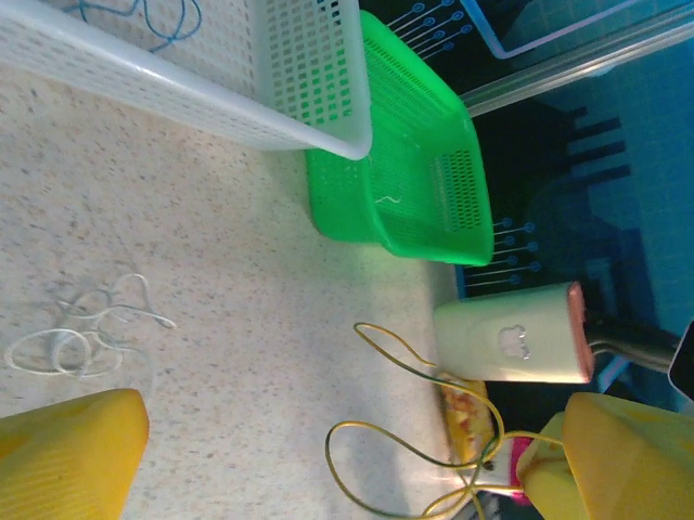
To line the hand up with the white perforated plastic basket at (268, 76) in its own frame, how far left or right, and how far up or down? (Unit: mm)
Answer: 87 mm left / 45 mm up
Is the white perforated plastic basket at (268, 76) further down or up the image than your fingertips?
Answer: up
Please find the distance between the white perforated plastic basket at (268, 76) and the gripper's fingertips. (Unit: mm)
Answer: about 402 mm
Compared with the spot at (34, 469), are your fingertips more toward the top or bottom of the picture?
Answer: top
